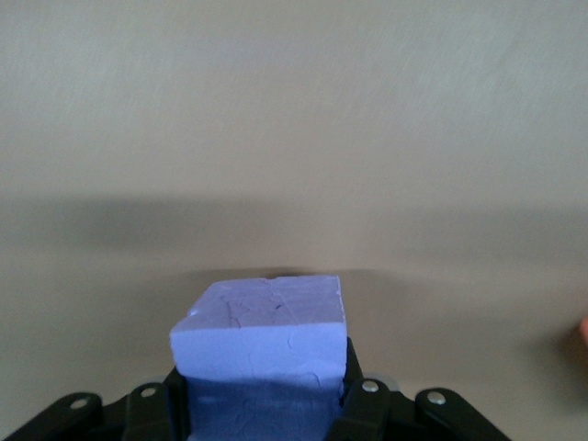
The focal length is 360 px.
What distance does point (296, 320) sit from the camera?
11.6cm

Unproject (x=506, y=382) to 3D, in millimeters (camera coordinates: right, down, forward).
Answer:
(130, 99, 217)

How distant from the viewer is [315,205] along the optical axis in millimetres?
199

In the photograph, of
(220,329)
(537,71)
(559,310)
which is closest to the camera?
(220,329)

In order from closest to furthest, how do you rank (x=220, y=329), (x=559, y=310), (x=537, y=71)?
(x=220, y=329)
(x=537, y=71)
(x=559, y=310)

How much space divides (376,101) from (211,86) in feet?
0.286

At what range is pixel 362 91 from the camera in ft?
0.608

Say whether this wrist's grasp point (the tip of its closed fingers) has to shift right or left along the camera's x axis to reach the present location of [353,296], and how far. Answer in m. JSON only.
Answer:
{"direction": "right", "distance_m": 0.044}

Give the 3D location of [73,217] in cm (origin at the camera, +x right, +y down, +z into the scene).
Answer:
(-13.0, -0.3, 20.7)

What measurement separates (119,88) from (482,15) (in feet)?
0.626

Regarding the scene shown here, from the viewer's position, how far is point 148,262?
211 millimetres

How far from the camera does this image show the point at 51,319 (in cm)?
22.2

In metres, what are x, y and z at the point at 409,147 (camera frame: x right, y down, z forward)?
(0.061, -0.040, 0.190)

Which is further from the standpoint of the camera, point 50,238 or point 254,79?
point 50,238

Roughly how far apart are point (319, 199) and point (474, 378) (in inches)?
5.81

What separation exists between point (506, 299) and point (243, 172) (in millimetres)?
169

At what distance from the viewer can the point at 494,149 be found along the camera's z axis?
188 mm

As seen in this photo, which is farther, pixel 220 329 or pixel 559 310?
pixel 559 310

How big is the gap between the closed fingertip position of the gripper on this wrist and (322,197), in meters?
0.085

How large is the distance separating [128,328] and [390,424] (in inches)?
7.08

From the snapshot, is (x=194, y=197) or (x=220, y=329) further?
(x=194, y=197)

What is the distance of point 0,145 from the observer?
0.653ft

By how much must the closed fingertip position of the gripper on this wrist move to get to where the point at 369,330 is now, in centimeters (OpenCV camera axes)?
(5.5, 0.6, 5.1)

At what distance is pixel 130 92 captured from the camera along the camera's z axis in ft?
0.624

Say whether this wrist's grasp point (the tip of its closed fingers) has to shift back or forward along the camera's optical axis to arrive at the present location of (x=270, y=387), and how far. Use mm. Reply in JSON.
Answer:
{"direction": "back", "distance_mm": 48}

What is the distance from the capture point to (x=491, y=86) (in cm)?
18.2

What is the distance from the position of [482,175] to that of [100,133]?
211 millimetres
